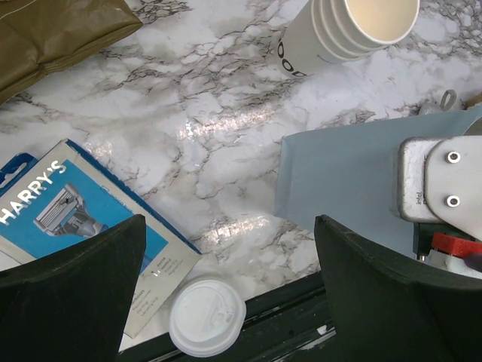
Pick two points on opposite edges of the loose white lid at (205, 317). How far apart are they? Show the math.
True size ~ 9.0 cm
Endpoints: (172, 305), (240, 331)
Size in pixels = sqrt((240 - 172)**2 + (331 - 305)**2) = 73 px
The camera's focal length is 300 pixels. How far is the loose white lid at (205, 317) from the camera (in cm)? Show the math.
Depth = focal length * true size / size in pixels = 300 * 9.0 / 73 = 37.0 cm
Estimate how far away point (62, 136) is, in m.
0.313
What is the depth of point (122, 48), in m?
0.332
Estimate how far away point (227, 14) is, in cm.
37.4
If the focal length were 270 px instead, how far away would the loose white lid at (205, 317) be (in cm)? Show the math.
Depth = focal length * true size / size in pixels = 270 * 9.0 / 73 = 33.3 cm
